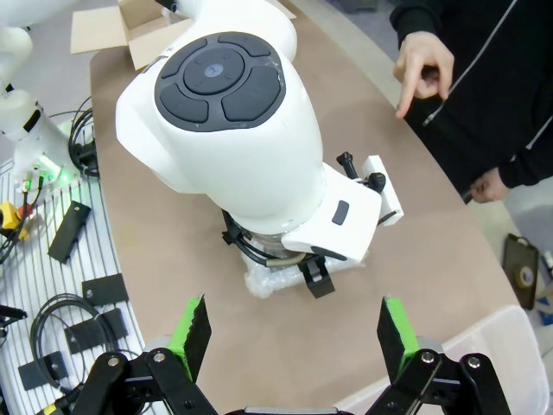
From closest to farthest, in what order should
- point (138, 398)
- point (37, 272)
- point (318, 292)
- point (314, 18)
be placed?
1. point (138, 398)
2. point (318, 292)
3. point (37, 272)
4. point (314, 18)

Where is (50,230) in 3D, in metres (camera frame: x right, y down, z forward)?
(-0.562, 0.041, 0.640)

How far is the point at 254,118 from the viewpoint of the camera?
14.1 cm

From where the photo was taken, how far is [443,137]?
0.631 metres

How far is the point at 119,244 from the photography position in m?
0.481

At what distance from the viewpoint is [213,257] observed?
1.558 feet

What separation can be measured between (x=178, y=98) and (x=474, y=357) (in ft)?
0.547

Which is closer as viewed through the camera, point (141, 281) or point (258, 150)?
point (258, 150)

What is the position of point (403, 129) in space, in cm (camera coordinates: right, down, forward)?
(25.4, -16.9, 57.8)

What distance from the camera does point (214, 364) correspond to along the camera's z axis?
410 millimetres

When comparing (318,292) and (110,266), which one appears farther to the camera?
(110,266)

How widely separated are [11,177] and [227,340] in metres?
0.842

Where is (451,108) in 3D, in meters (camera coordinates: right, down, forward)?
(0.372, -0.225, 0.571)

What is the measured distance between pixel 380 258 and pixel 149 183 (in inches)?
16.19

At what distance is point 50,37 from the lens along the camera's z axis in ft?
7.119

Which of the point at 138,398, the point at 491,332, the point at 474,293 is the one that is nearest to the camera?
the point at 138,398

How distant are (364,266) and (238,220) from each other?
295 mm

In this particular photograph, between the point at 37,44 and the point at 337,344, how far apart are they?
11.671 ft

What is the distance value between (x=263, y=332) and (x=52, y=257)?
1.764 feet

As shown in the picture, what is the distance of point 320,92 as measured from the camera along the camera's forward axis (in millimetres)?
611

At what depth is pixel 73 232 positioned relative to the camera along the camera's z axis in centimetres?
62.6

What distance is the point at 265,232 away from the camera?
0.243 m

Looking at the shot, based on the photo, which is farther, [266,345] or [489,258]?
[489,258]
